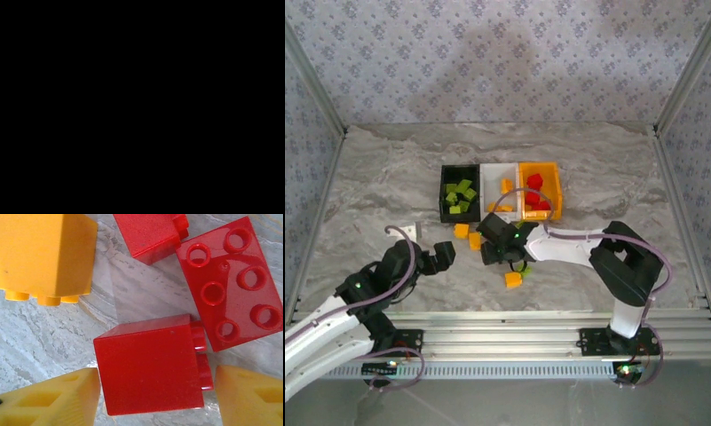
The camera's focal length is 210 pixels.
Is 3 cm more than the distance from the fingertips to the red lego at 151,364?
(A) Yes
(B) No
(A) Yes
